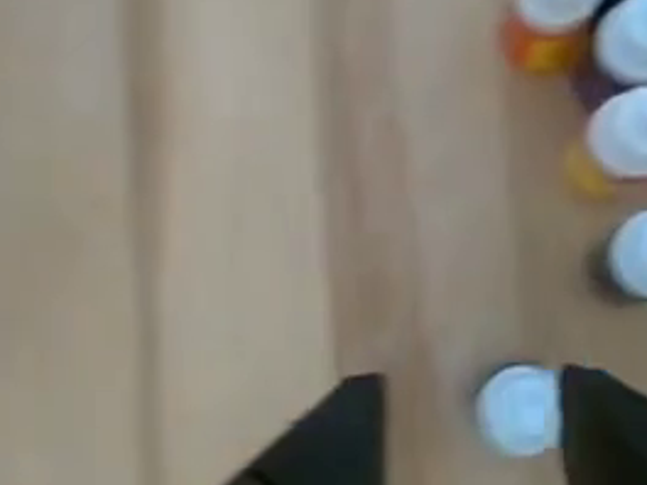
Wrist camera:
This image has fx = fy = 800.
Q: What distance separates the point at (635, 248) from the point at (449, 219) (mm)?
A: 52 millimeters
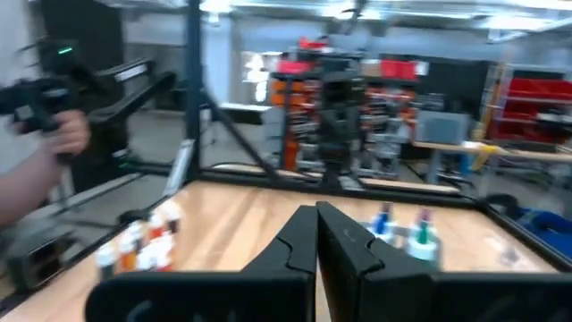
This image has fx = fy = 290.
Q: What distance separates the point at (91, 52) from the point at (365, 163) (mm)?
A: 2380 millimeters
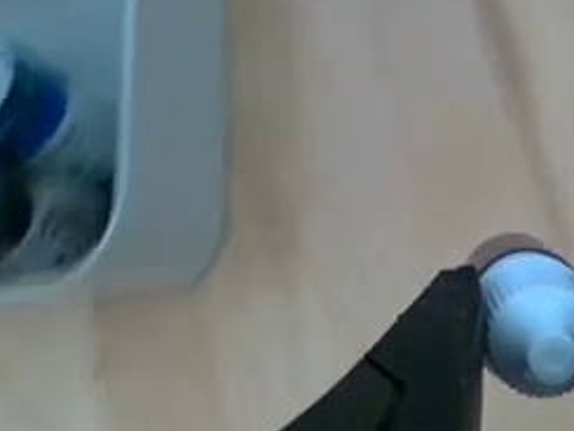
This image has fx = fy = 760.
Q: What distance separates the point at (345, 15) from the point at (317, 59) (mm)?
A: 23 millimeters
